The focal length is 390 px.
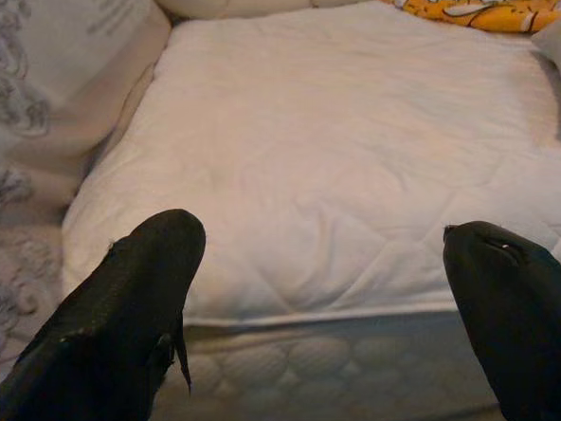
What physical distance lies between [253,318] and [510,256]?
31.0 cm

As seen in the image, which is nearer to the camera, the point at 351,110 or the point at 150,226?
the point at 150,226

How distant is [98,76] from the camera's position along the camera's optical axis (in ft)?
2.142

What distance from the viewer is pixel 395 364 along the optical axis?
41.0 cm

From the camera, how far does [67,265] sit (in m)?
0.379

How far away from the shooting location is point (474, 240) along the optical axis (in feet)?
0.284

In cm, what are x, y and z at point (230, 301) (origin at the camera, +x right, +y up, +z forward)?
(-4.6, -8.4, 36.3)

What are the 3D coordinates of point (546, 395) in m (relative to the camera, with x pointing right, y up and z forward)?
(0.045, -0.031, 0.064)

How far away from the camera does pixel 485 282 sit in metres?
0.081

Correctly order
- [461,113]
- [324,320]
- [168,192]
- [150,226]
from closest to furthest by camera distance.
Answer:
[150,226] < [324,320] < [168,192] < [461,113]

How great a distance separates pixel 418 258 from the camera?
38.3 cm

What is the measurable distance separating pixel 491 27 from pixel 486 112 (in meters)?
0.497

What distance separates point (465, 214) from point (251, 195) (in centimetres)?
23.4

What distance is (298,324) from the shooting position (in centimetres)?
36.7

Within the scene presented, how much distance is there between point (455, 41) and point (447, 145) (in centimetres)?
51.0

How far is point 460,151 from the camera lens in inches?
19.35

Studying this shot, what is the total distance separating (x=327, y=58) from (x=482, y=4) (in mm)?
610

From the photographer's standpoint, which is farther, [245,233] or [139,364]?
[245,233]

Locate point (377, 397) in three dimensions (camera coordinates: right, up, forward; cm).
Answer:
(11.3, -21.8, 44.9)

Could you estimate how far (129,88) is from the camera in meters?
0.719

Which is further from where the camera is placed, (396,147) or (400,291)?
(396,147)

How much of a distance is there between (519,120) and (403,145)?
0.633 ft

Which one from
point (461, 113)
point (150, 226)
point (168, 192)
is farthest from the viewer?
point (461, 113)
